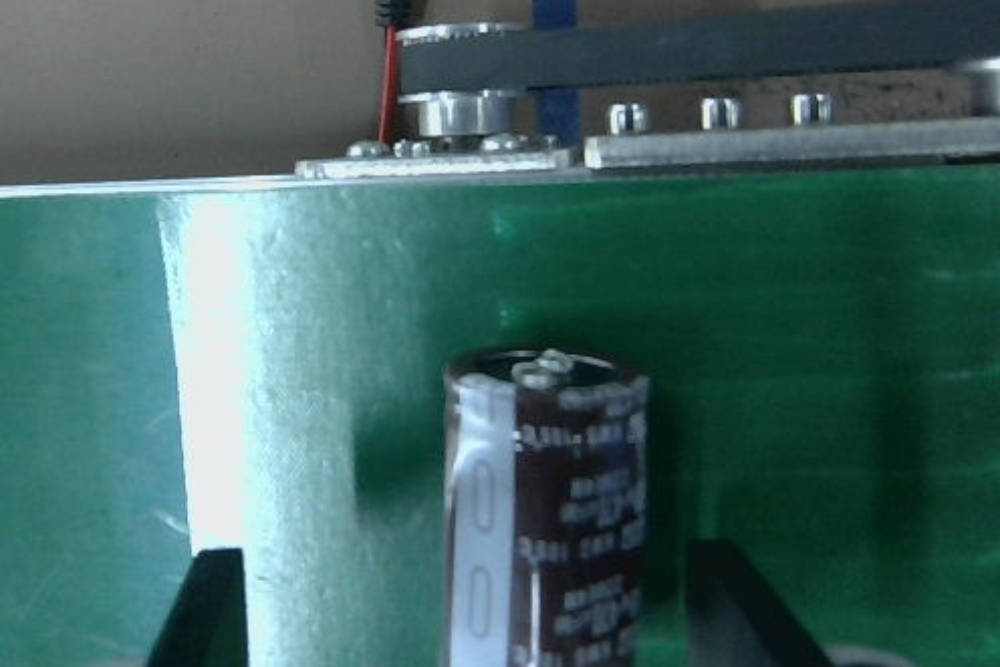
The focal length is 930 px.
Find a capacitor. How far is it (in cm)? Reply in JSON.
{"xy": [545, 424], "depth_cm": 13.0}
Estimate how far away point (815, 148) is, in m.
0.14
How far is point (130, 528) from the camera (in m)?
0.19
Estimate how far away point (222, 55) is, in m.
0.24
